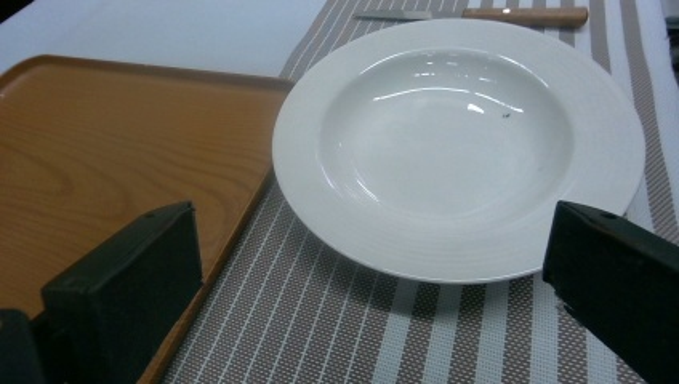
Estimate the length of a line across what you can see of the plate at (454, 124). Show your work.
Actual span ≈ 20.7 cm
Edge pixels: (274, 151), (644, 151)
Span in pixels = 644 − 274 = 370 px
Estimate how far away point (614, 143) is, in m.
0.191
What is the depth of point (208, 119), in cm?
30.0
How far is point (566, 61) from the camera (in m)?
0.227
